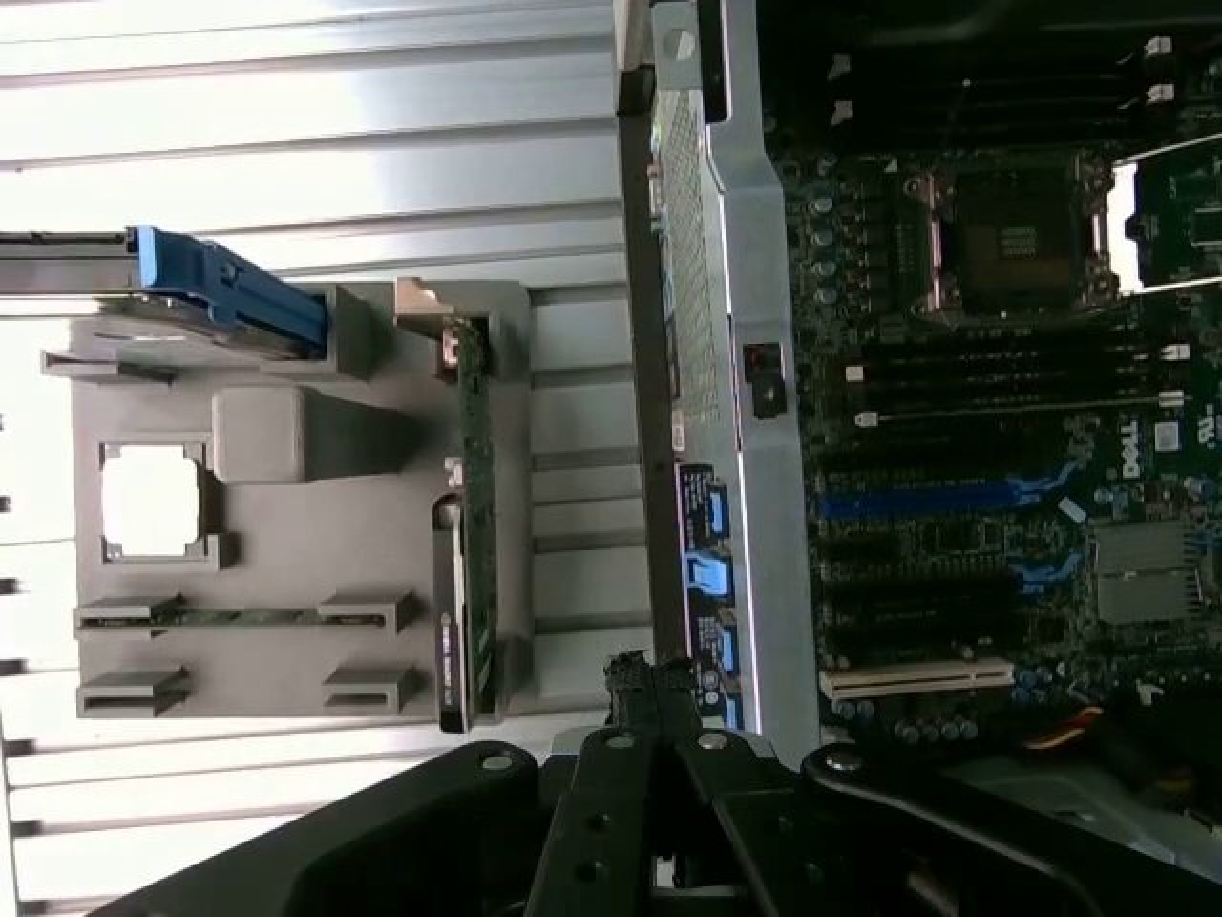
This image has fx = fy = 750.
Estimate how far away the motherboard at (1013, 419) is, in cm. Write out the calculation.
True size ≈ 30.6 cm
Edge pixels: (992, 62), (1032, 727)
Size in the image = √((1032 − 992)² + (727 − 62)²) = 666 px
Distance from the camera = focal length × true size ÷ size in the image = 750 × 30.6 ÷ 666 = 34.5 cm
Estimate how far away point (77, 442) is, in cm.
35.5
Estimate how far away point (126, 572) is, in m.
0.344
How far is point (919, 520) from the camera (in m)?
0.348
